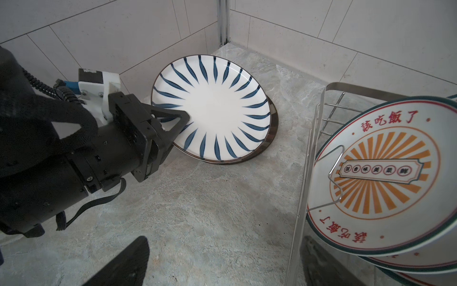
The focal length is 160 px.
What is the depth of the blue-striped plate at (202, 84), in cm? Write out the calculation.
Actual size: about 20.0 cm
Edges: (184, 57), (243, 159)
Size in the image = sqrt((243 - 184)^2 + (159 - 57)^2) = 118 px
Depth = focal length * actual size / size in the image = 160 * 20.0 / 118 = 27.1 cm
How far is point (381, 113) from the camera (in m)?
0.208
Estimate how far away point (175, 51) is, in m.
0.498
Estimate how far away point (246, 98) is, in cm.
31.5
